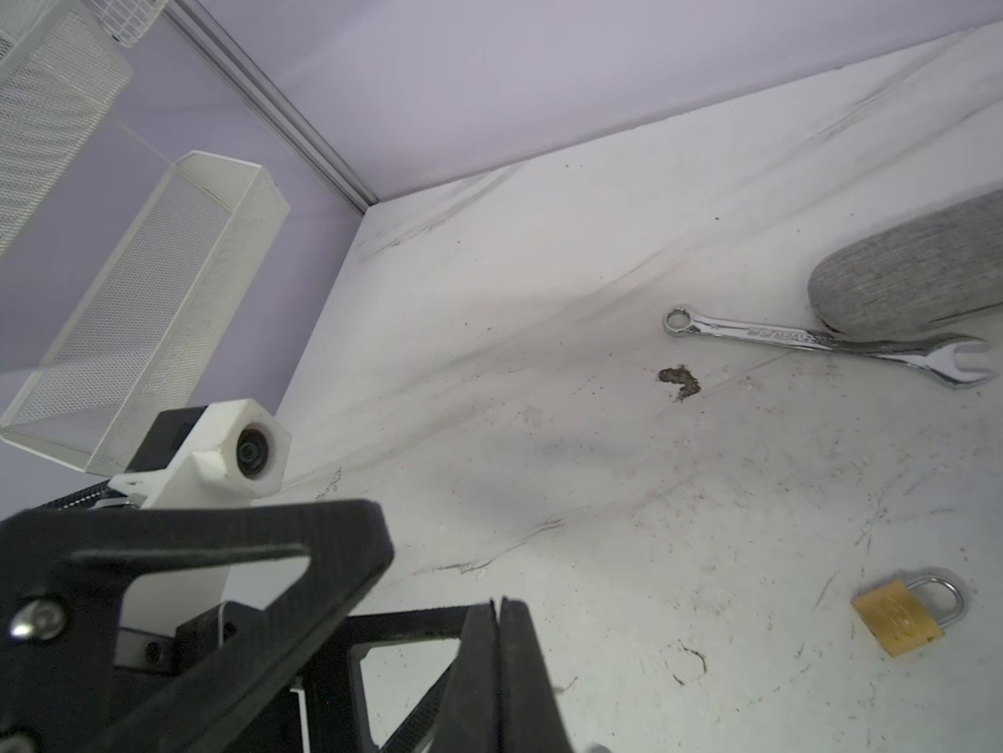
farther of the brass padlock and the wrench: The wrench.
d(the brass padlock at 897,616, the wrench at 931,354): 138 mm.
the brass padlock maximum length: 46 mm.
